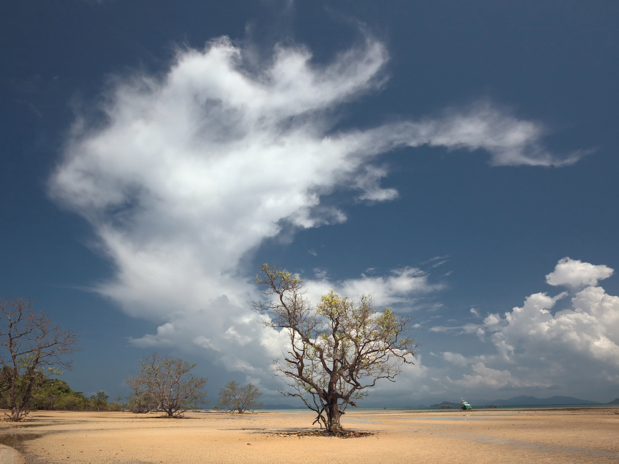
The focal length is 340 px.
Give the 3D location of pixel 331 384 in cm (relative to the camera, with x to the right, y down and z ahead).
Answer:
(163, 1135, 2498)

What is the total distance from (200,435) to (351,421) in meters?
32.0

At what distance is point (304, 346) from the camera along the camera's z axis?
1010 inches

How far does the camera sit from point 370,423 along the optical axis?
44.4 metres

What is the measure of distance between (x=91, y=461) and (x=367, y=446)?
552 inches

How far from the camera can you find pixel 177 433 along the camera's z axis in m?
29.1

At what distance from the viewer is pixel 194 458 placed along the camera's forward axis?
15.7 meters

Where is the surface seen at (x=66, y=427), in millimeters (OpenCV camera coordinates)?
(-23431, 19236, 33065)

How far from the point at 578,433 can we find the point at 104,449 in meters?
32.1

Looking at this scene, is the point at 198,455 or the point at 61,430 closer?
the point at 198,455

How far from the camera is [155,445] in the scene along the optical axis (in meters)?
20.8

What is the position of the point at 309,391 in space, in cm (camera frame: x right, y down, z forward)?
(-1, 1200, 2512)

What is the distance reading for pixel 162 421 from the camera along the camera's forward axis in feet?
152

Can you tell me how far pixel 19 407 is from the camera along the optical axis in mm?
38328

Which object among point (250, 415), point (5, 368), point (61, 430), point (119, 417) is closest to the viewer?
point (61, 430)

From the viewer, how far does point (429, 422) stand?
1858 inches

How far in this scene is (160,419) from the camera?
168ft

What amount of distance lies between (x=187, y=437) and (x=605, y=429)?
33.3 metres

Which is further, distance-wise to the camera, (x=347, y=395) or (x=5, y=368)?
(x=5, y=368)

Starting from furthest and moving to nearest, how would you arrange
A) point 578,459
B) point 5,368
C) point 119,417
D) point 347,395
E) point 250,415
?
1. point 250,415
2. point 119,417
3. point 5,368
4. point 347,395
5. point 578,459

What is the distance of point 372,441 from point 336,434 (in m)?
3.32

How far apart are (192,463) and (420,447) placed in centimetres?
1283

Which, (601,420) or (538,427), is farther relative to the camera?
(601,420)
